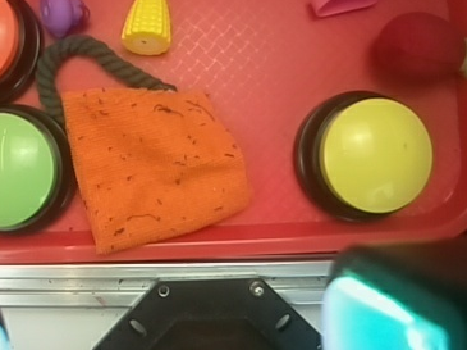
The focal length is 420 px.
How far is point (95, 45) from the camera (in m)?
0.29
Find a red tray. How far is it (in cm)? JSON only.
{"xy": [251, 46], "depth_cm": 29.3}
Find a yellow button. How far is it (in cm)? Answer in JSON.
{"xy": [376, 144], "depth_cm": 25.5}
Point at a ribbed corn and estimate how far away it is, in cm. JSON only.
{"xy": [146, 31], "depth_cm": 26.0}
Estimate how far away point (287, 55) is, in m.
0.29
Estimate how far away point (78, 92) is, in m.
0.27
